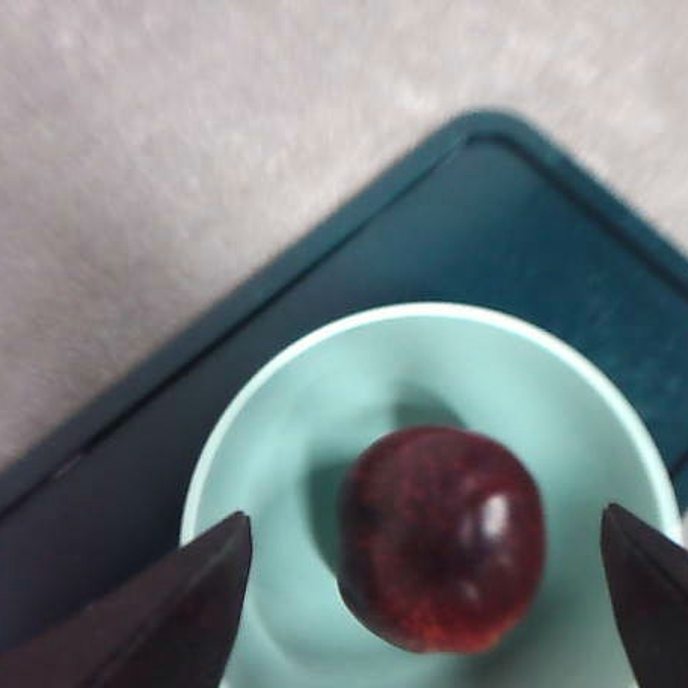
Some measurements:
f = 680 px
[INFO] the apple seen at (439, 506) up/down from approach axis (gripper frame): 0.03 meters down
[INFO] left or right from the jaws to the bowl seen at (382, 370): left
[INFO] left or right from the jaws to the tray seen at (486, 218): right
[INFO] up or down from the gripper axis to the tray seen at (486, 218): up
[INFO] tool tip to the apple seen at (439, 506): 0.06 meters
